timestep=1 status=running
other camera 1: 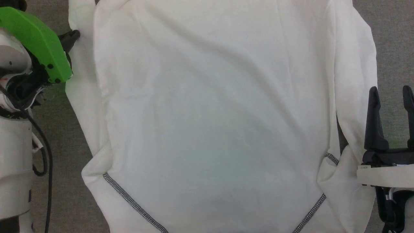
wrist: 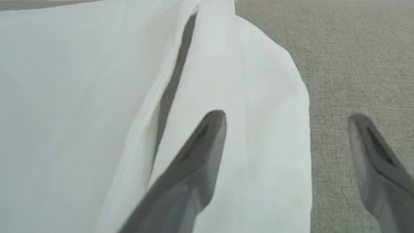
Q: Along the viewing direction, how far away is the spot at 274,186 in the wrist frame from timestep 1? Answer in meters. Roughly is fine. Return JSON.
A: {"result_m": 0.12}
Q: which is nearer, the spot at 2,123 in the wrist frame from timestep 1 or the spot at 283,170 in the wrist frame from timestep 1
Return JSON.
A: {"result": "spot at 283,170 in the wrist frame from timestep 1"}
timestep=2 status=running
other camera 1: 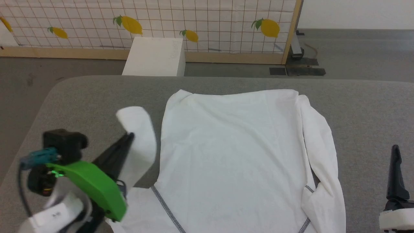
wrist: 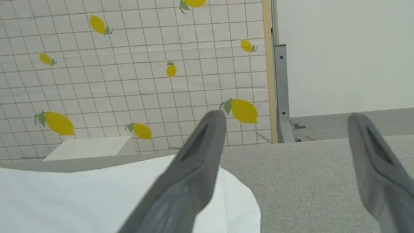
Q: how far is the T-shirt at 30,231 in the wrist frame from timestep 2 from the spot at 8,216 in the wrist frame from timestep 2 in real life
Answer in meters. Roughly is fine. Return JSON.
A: {"result_m": 0.05}
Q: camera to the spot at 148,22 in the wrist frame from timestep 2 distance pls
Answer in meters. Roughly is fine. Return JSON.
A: {"result_m": 0.91}
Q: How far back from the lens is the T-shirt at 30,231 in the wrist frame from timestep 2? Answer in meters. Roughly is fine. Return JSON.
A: {"result_m": 0.36}
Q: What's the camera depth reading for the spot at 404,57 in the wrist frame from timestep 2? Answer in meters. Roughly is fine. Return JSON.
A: {"result_m": 0.98}
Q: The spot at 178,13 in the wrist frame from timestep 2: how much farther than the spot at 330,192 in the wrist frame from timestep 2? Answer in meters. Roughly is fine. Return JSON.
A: {"result_m": 0.54}
